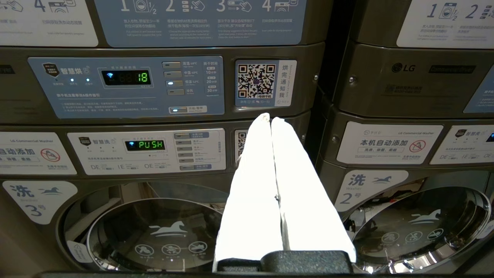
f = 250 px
Guess how far the display at 117,77 is from the lens.
A. 38.1 centimeters
B. 61.8 centimeters
C. 23.4 centimeters
A. 38.1 centimeters
check: width of the QR label at 256,76 < 3 centimeters?
A. No
B. Yes
A. No
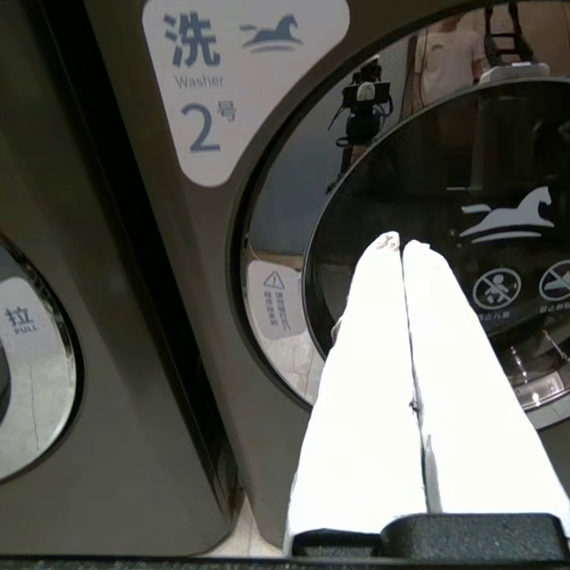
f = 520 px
Guess how far the white cloth at 450,50 is from the lens.
A. 58.7 centimeters
B. 39.5 centimeters
B. 39.5 centimeters
check: width of the white cloth at 450,50 < 6 centimeters?
A. No
B. Yes
B. Yes
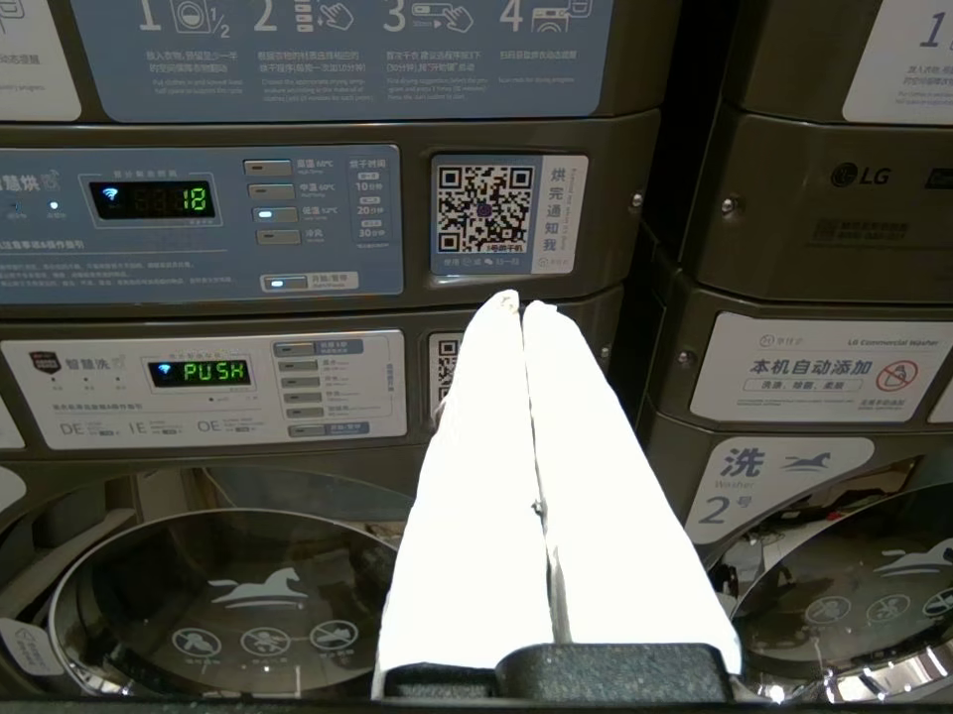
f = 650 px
Guess how far the QR label at 484,191 is from the lens.
A. 41.2 centimeters
B. 25.7 centimeters
A. 41.2 centimeters
